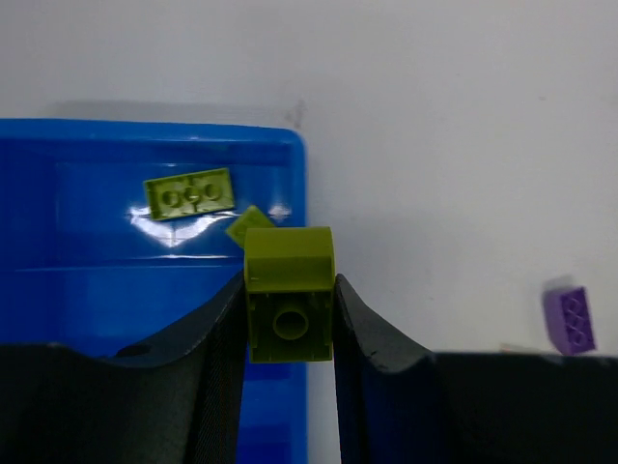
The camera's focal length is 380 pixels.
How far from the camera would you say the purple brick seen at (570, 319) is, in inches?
13.8in

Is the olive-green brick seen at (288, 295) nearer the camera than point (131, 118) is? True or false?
true

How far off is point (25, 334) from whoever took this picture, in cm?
25.4cm

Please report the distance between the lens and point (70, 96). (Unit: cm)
29.9cm

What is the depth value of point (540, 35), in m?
0.360m

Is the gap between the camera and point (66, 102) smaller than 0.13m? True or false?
false

